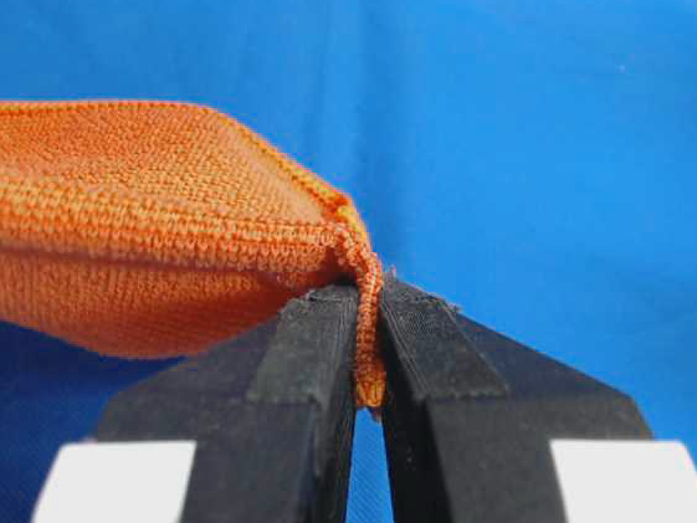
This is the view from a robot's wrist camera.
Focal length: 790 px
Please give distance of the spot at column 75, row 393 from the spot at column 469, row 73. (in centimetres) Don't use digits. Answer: Nineteen centimetres
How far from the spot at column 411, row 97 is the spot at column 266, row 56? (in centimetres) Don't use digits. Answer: Six centimetres
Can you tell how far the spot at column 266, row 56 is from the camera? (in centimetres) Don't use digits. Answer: Twenty-nine centimetres
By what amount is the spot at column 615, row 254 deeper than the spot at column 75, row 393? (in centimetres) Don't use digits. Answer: Seven centimetres
